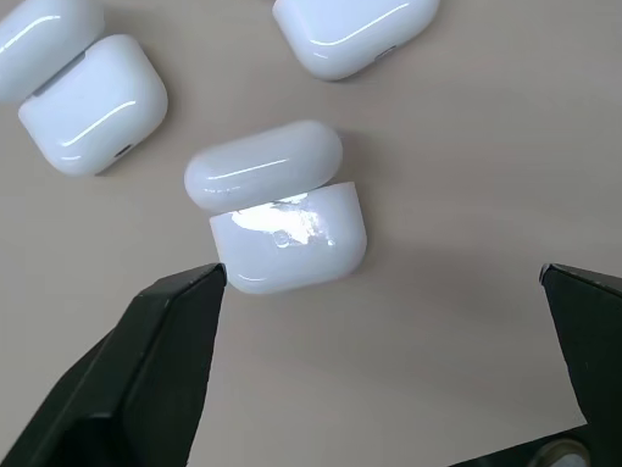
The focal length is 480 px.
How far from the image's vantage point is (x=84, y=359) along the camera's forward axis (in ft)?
0.217

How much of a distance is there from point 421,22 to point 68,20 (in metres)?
0.104

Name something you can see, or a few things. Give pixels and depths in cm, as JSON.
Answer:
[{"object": "open white case", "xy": [277, 212], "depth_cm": 14.4}]

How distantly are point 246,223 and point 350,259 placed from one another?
1.30 inches

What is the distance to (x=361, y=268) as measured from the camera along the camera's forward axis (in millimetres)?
159

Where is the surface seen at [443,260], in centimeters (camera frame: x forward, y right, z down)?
(15.1, 4.2, 0.9)

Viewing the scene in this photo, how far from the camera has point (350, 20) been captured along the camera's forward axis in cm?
14.1

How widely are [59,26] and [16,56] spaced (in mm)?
16

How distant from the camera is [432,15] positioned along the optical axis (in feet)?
0.469

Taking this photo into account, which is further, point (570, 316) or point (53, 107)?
point (53, 107)

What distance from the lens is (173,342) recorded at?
2.86 inches

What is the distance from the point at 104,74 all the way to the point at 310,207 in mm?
79

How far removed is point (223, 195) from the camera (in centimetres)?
14.1

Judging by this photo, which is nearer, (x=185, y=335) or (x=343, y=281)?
(x=185, y=335)

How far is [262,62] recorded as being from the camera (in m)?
0.164

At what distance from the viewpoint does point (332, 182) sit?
0.160 meters

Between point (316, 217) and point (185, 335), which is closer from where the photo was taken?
point (185, 335)

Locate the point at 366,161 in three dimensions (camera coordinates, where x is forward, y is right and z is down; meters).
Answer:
(0.160, 0.019, -0.024)
